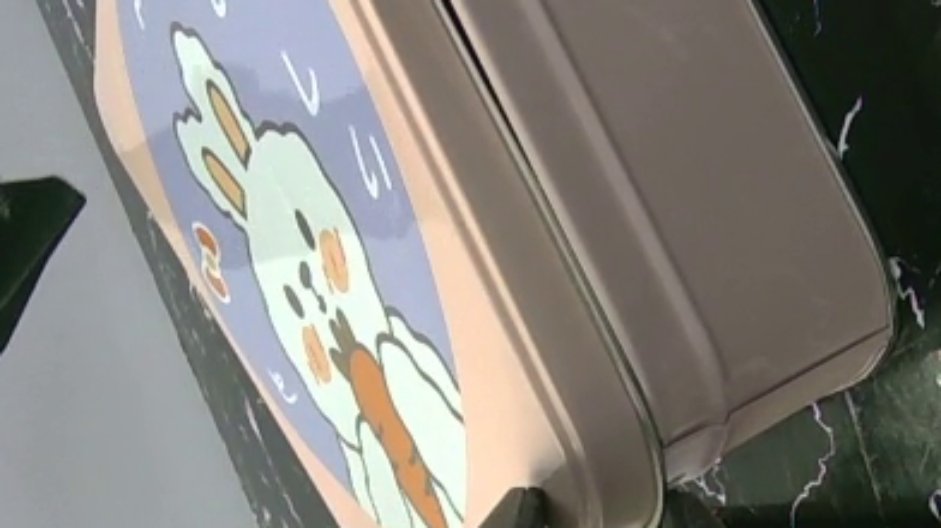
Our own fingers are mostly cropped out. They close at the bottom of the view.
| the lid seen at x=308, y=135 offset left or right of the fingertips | Left 0.054 metres. |
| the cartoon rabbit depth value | 0.195 metres. |
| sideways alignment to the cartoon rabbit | Left 0.047 metres. |
